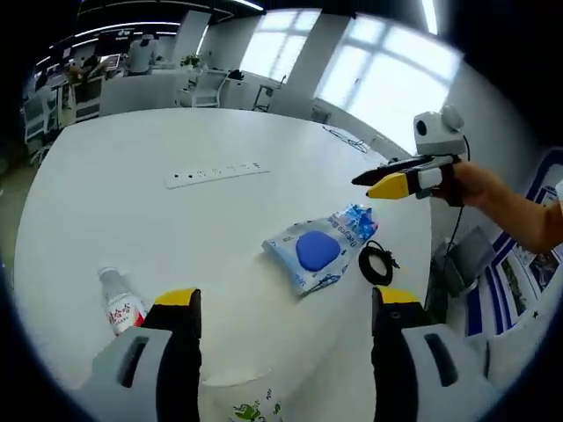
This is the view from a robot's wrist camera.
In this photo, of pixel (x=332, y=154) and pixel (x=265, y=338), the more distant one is pixel (x=332, y=154).
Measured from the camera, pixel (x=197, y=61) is 214.9 cm away.
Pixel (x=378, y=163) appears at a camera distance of 127.0 cm.
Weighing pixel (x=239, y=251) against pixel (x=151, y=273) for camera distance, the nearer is pixel (x=151, y=273).
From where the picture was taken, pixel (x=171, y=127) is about 51.7 cm away.
